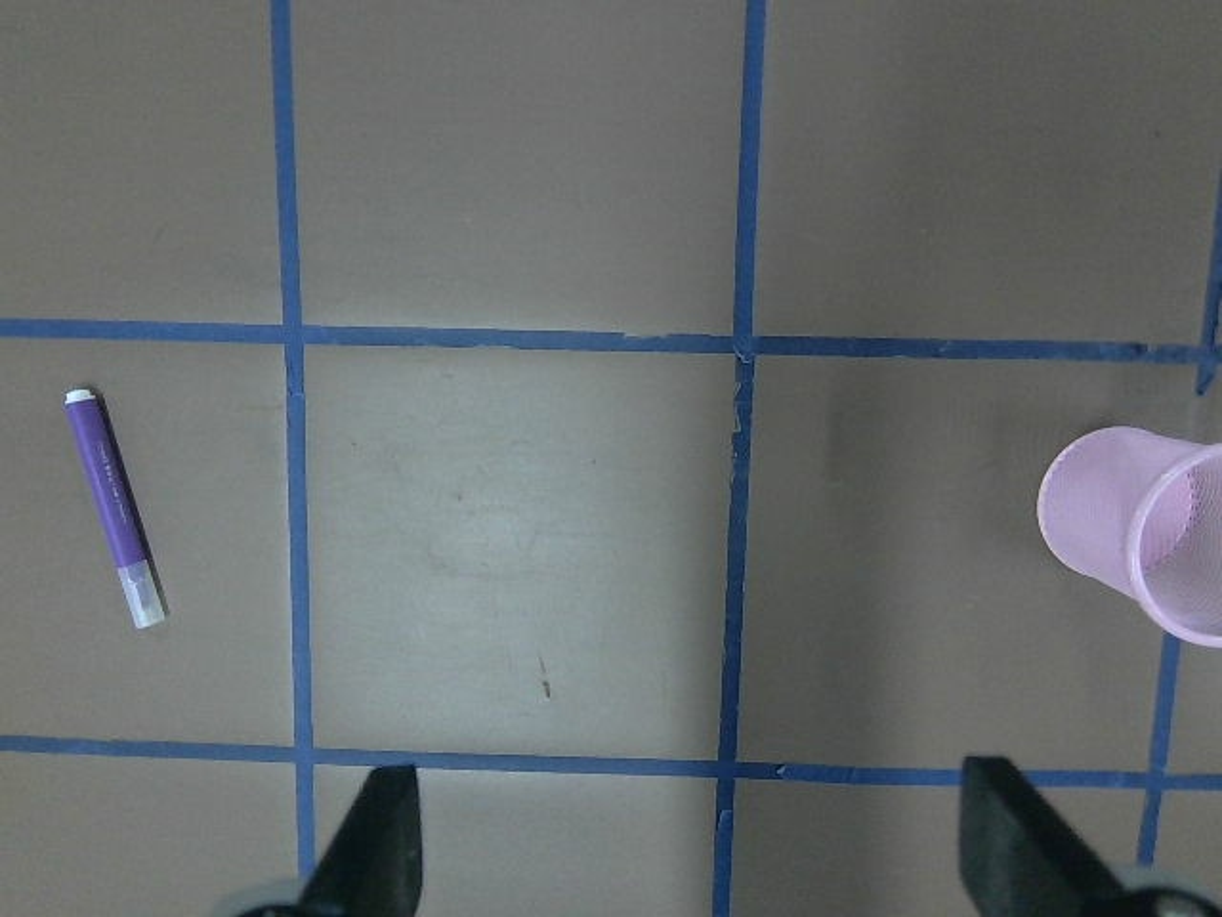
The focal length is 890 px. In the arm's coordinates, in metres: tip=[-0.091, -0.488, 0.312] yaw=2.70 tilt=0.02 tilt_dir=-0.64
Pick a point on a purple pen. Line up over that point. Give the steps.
Purple pen: pixel (100, 453)
Where the gripper would land: (657, 503)
Offset right in the image ~ -0.301 m
Offset up in the image ~ 0.035 m
Image right, in the arm's axes = (cos(yaw), sin(yaw)) = (cos(2.70), sin(2.70)) = (-0.904, 0.427)
Image up, in the arm's axes = (-sin(yaw), cos(yaw)) = (-0.427, -0.904)
Move = offset right * image right + offset up * image up = -0.301 * (-0.904, 0.427) + 0.035 * (-0.427, -0.904) = (0.257, -0.160) m
Goal = tip + move = (-0.091, -0.488) + (0.257, -0.160) = (0.166, -0.648) m
Length of the move = sqrt(0.257**2 + (-0.160)**2) = 0.303 m
Lined up before the move (within 0.02 m)? 0.303 >= 0.02, so no
